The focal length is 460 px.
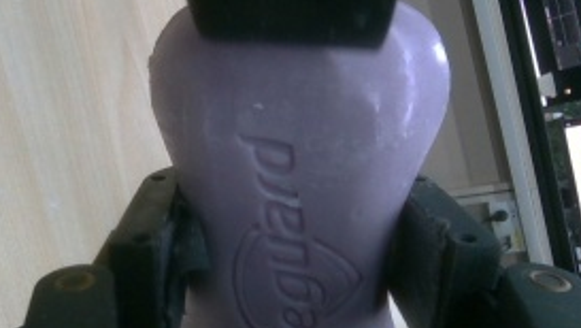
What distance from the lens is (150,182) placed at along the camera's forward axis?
0.288 ft

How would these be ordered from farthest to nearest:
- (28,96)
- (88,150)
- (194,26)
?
(88,150) → (28,96) → (194,26)

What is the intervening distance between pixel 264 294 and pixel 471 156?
0.860 metres

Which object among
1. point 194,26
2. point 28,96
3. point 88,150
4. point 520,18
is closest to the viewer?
point 194,26

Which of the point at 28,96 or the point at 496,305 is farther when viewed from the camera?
the point at 28,96

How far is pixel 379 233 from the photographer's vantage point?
3.17 inches

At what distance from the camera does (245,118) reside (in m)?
0.070

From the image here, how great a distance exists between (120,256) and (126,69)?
0.188 m

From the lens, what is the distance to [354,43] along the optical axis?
0.217ft

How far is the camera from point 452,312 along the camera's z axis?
74 mm

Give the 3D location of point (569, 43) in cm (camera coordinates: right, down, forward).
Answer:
(45.9, -20.0, 81.9)

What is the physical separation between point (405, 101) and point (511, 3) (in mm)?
873

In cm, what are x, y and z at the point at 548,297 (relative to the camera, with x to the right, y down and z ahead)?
(3.5, 1.8, 6.6)

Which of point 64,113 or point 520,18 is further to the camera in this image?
point 520,18

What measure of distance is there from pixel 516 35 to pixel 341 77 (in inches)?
34.19

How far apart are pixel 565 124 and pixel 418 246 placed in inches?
34.11

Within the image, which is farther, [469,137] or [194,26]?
[469,137]

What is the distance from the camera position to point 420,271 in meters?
0.080

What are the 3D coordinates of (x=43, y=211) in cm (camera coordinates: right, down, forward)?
(-10.1, 2.0, 17.9)

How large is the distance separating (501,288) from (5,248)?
0.166m

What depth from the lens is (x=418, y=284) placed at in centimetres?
8.0

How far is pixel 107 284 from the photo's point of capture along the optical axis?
0.064 meters

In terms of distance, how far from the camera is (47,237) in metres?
0.179
